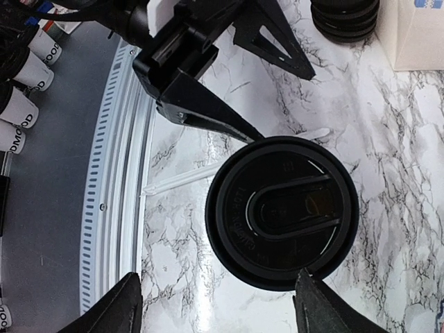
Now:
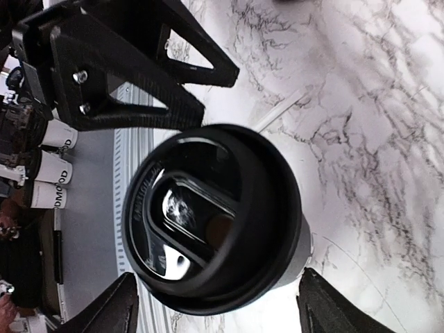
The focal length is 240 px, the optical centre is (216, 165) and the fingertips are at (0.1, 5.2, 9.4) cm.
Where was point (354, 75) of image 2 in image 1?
[369, 134]
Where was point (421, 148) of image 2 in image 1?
[400, 208]
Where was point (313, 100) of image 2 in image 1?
[331, 142]
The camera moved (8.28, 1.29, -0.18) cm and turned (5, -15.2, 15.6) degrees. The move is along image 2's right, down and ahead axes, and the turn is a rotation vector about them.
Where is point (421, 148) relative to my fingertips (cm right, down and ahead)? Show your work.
In image 1: (400, 208)
Lens distortion: too large to triangulate
Depth ~ 13.5 cm
Right of the camera ~ 15.6 cm
Down from the camera ~ -1.3 cm
Offset = (right, down, depth) - fingertips = (15.6, -1.3, 13.5) - (0.1, 5.2, 9.4) = (15.5, -6.5, 4.1) cm
Between the fingers? no
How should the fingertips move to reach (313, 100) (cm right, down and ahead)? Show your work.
In image 1: (331, 142)
Lens distortion: large, but it has little effect on this depth
With the camera's turn undone = (331, 142) rotated by (-5, 15.2, -15.6) degrees = (410, 116)
Disparity in x = 410 - 313 = 97 px
Pixels from centre = 410 - 216 = 194 px
Depth = (focal length * move right - pixels from centre * move ahead) / disparity = (240 * 8.28 - 194 * (-0.18)) / 97 = (1987.2 - (-34.92)) / 97 = 2022.12 / 97 = 20.8 cm
Right of the camera ~ 9.2 cm
Down from the camera ~ -6.1 cm
Offset = (right, down, depth) - fingertips = (9.2, -6.1, 20.8) - (0.1, 5.2, 9.4) = (9.1, -11.3, 11.4) cm
Between the fingers? no
